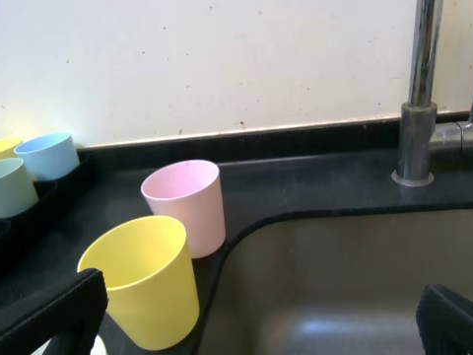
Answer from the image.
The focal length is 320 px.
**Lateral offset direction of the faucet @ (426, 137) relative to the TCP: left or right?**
right

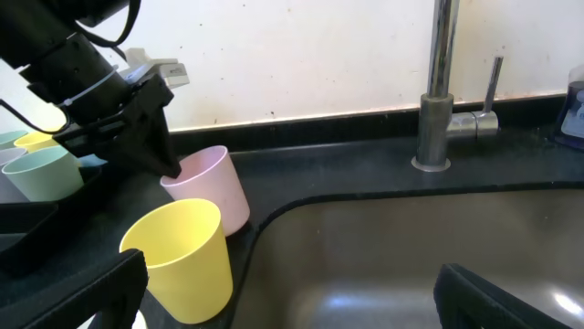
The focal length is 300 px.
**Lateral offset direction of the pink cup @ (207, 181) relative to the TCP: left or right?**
left

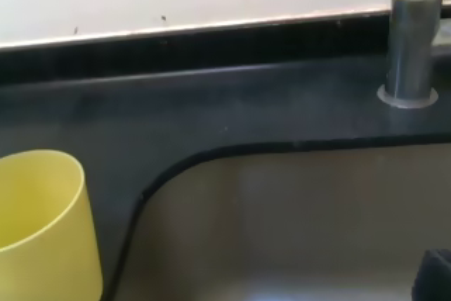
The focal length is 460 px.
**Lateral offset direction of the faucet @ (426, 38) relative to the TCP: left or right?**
right

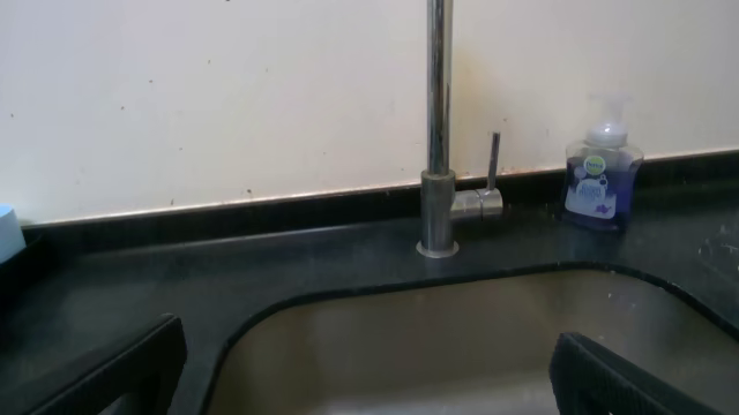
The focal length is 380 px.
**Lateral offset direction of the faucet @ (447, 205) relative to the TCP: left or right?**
right

